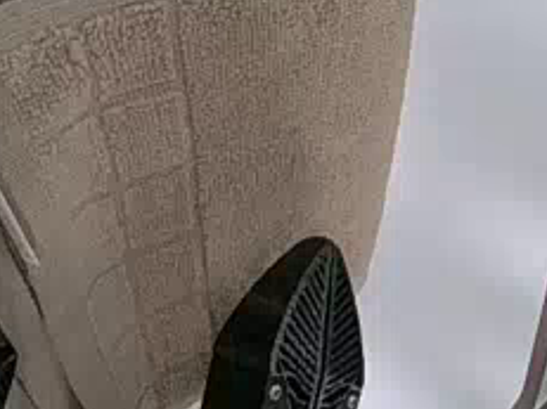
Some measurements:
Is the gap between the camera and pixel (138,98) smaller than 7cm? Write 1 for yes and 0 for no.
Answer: 0
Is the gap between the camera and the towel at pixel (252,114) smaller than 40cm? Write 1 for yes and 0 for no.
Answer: 1
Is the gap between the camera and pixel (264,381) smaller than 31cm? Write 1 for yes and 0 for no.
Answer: 1
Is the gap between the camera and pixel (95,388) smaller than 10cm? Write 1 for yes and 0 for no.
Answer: 0
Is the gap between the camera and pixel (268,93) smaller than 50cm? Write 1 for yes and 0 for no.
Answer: 1
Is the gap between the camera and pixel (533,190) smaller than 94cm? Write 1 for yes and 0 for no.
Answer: 1
